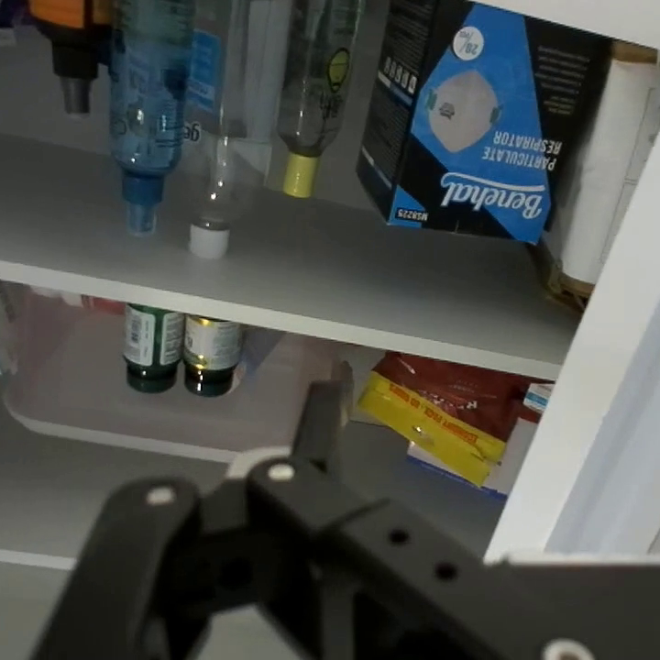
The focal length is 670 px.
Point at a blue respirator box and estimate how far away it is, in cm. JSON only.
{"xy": [489, 83], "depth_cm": 46.8}
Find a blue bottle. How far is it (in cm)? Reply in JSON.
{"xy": [147, 152], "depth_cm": 44.0}
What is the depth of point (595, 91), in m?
0.485
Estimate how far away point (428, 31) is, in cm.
45.2
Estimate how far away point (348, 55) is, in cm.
51.8
